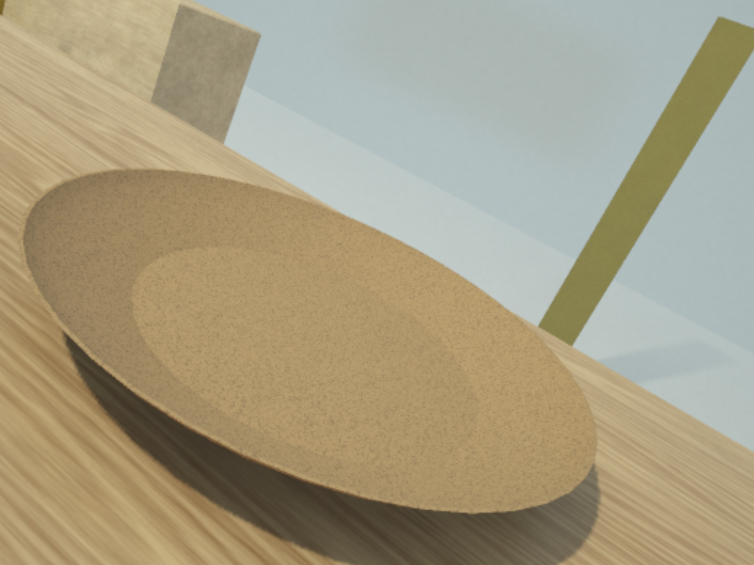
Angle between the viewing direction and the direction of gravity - 70 degrees
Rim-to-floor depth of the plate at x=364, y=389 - 0.9 inches
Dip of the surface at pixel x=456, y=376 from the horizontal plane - 0 degrees
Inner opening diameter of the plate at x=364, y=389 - 9.5 inches
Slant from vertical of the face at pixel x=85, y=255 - 62 degrees
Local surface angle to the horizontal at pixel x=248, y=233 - 26 degrees
